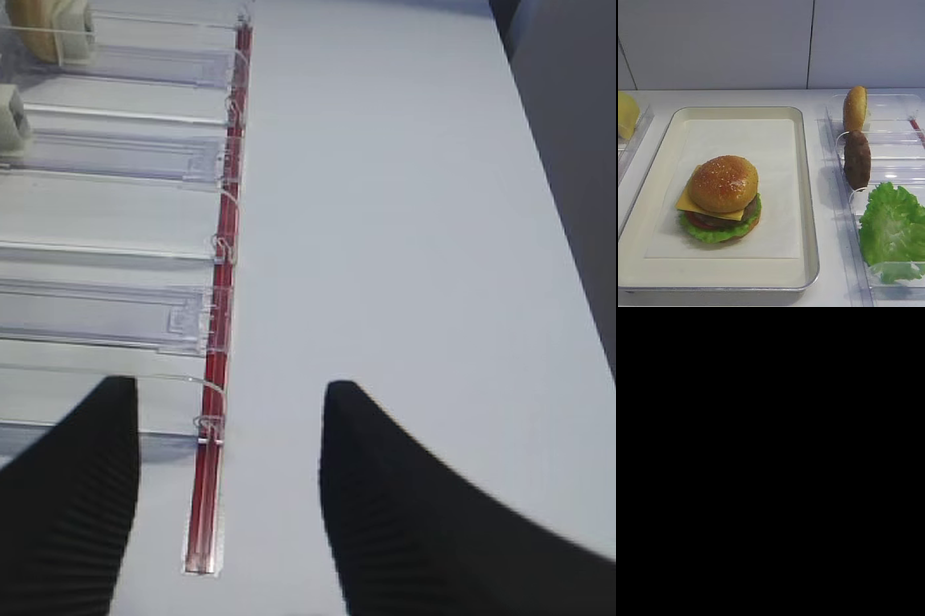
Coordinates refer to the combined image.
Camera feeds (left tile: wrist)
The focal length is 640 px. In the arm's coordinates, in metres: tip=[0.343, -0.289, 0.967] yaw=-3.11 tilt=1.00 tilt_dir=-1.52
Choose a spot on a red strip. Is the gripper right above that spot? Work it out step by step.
Red strip: at (215, 379)
Going straight down, the gripper lands at: (247, 588)
Error right in the image ≈ -0.014 m
Error up in the image ≈ 0.093 m
Image right, in the arm's axes = (cos(yaw), sin(yaw)) = (cos(-3.11), sin(-3.11)) = (-1.000, -0.032)
Image up, in the arm's axes = (-sin(yaw), cos(yaw)) = (0.032, -1.000)
Move = error right × image right + error up × image up = -0.014 × (-1.000, -0.032) + 0.093 × (0.032, -1.000) = (0.017, -0.093) m
Target = tip + move = (0.343, -0.289) + (0.017, -0.093) = (0.360, -0.382) m
Length of the move = √(0.017² + (-0.093)²) = 0.095 m
Lined up (within 0.02 m)? 0.095 ≥ 0.02, so no
